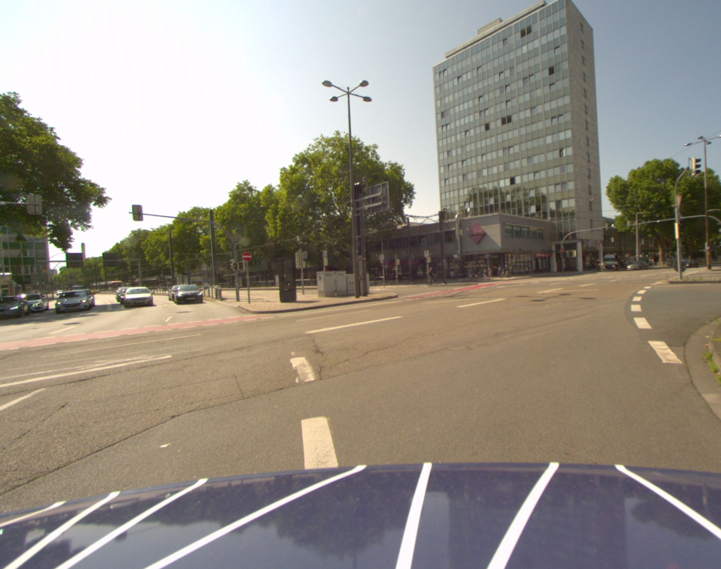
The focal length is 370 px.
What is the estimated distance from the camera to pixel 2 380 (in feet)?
27.5

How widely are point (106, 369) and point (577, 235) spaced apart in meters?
60.7

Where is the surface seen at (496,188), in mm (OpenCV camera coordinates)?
(25347, -17722, 64938)

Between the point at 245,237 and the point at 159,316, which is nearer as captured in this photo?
the point at 159,316

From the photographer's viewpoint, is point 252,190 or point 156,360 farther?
point 252,190

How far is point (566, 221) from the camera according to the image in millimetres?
55286

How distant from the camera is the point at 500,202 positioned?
64.6 m

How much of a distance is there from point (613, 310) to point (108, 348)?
48.5 feet

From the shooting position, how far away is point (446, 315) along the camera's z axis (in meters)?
12.1

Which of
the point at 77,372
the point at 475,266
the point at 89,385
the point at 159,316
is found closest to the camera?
the point at 89,385

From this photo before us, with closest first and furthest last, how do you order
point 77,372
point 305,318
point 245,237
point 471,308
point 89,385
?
point 89,385 < point 77,372 < point 471,308 < point 305,318 < point 245,237

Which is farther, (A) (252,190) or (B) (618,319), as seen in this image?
(A) (252,190)

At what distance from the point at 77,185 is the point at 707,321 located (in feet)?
163

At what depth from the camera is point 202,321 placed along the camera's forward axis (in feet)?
57.0

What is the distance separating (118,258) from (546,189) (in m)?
75.2

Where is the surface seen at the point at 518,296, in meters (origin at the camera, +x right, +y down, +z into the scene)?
(7.61, 0.57, 16.78)

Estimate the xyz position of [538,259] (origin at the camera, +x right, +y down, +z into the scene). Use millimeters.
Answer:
(29334, -4134, 56777)

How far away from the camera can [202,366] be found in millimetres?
7911

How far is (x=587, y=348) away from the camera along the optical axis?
21.5 ft

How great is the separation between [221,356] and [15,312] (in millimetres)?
26109

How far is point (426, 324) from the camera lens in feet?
34.5

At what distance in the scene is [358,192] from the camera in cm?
2429

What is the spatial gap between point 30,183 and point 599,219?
7233 cm
